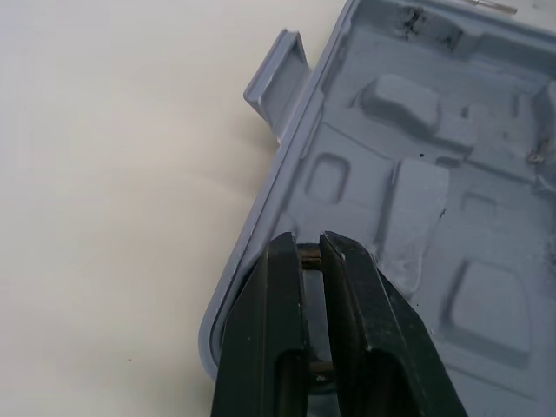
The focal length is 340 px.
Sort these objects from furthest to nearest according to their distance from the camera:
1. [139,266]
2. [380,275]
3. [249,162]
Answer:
[249,162] → [139,266] → [380,275]

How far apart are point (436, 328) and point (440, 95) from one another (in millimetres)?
111

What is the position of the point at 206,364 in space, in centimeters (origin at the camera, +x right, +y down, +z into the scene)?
(-1.8, 3.9, 8.4)

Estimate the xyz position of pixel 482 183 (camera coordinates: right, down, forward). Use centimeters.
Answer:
(8.2, -1.0, 13.7)

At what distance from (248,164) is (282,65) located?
1.53 inches

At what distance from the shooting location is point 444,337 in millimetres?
107

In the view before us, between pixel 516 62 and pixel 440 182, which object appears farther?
pixel 516 62

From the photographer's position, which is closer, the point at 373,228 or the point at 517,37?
the point at 373,228

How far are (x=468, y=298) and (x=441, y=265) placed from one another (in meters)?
0.01

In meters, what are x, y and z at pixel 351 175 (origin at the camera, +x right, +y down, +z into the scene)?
(0.027, -0.013, 0.130)

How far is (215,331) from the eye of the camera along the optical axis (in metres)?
0.09

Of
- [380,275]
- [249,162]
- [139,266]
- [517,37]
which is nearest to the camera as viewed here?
[380,275]

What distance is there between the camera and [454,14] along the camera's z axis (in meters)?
0.17

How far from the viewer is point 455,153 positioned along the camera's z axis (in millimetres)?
141

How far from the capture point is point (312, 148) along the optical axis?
132 millimetres

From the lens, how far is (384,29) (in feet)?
0.58

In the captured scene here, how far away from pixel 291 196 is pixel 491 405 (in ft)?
0.29

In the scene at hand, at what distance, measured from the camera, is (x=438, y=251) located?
121 millimetres

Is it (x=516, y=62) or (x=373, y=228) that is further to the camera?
(x=516, y=62)

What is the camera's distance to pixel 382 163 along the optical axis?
0.13 m

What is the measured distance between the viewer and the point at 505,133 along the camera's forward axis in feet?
0.49

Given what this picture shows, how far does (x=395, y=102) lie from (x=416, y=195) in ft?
0.14

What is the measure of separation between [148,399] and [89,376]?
1.8 centimetres
